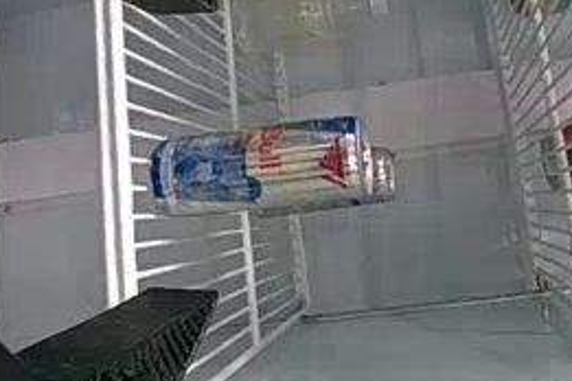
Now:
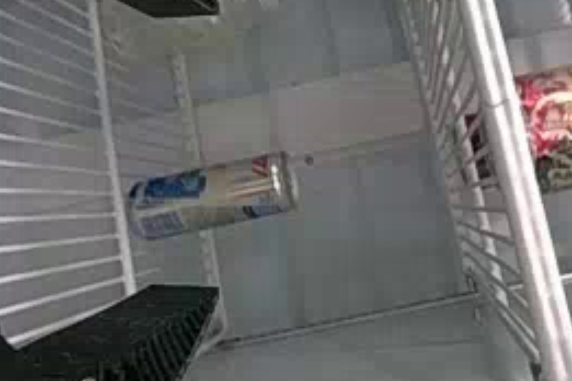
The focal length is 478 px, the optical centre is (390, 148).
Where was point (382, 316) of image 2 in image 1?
[455, 306]
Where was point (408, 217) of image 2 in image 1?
[482, 217]
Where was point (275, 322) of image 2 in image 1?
[350, 304]
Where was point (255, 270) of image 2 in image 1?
[335, 254]
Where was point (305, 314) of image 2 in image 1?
[379, 298]
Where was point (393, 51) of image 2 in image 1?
[477, 59]
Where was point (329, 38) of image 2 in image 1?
[418, 43]
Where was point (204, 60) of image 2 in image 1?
[300, 56]
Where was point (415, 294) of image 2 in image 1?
[484, 289]
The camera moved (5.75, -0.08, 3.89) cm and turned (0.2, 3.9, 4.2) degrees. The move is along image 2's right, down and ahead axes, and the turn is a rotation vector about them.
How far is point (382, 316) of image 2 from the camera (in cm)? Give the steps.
Same point in image 1: (455, 306)
Lens distortion: small
Without the rotation = (455, 306) rotated by (-0.2, -3.9, -4.2) degrees = (434, 303)
Parallax in x = 434 - 382 = 52 px
Pixels from centre = 434 - 390 = 44 px
Depth = (focal length × move right - pixels from centre × move ahead) / parallax = (478 × 5.75 - 44 × 3.89) / 52 = (2748.5 - 171.16) / 52 = 2577.34 / 52 = 49.6 cm
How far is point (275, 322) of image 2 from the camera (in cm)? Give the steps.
Same point in image 1: (350, 304)
Lens distortion: small
Without the rotation = (350, 304) rotated by (-0.2, -3.9, -4.2) degrees = (329, 311)
Parallax in x = 329 - 275 = 54 px
Pixels from centre = 329 - 390 = -61 px
Depth = (focal length × move right - pixels from centre × move ahead) / parallax = (478 × 5.75 - (-61) × 3.89) / 54 = (2748.5 - (-237.29)) / 54 = 2985.79 / 54 = 55.3 cm
